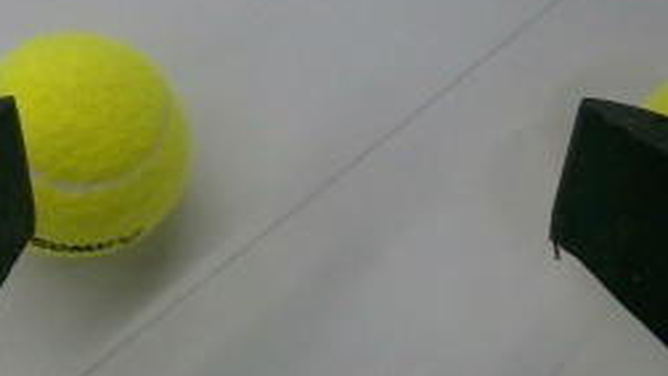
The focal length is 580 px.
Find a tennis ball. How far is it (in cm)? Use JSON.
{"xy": [107, 133], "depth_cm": 14.6}
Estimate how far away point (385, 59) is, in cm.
23.1
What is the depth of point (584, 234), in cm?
8.6
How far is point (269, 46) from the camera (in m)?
0.232
